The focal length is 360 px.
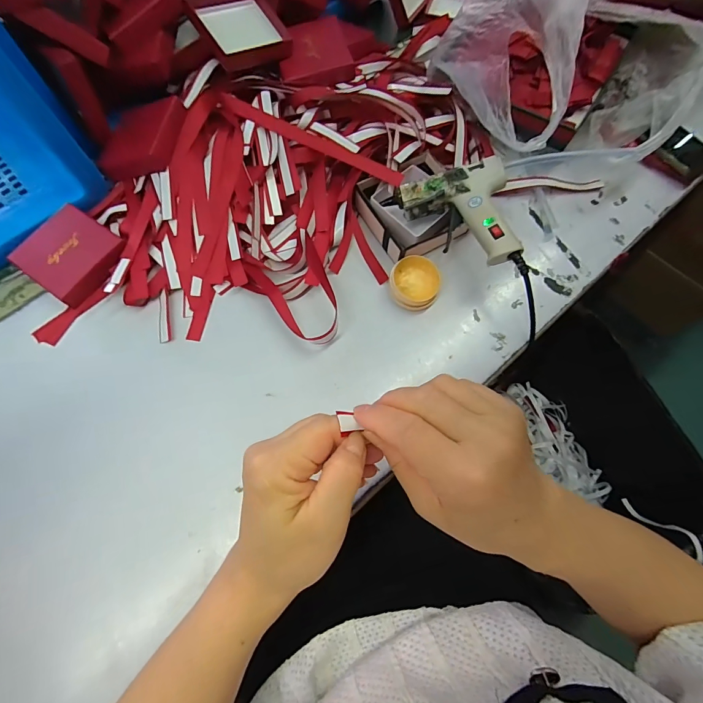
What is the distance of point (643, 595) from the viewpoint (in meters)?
0.22

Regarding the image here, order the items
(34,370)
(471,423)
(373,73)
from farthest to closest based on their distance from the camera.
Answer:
(373,73) → (34,370) → (471,423)

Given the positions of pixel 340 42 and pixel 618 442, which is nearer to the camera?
pixel 340 42

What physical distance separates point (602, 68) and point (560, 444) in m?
0.69

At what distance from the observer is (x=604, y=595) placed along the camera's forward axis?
0.23 metres

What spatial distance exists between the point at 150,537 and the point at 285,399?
18.1 cm

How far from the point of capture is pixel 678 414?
1334mm

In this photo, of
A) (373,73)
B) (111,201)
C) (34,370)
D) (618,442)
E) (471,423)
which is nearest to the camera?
(471,423)

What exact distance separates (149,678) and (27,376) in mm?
322

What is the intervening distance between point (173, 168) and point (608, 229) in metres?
0.52

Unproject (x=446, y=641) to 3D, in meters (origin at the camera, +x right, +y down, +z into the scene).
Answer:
(0.070, 0.212, 0.266)

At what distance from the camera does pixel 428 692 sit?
0.23 m

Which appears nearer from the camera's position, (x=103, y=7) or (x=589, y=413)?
(x=103, y=7)

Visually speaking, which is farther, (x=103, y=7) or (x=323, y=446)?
(x=103, y=7)

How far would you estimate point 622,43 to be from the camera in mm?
464

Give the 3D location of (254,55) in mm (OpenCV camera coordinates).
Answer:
(-115, -352, 434)

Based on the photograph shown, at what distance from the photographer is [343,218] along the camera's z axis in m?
0.41

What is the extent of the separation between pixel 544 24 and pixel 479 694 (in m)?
0.55

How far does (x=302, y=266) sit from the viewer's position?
403 mm

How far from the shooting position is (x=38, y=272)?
0.39 metres

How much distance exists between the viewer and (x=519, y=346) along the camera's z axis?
0.39 metres

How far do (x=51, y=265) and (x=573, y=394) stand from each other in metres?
0.97

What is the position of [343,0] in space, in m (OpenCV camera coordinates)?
(-0.012, -0.528, 0.548)
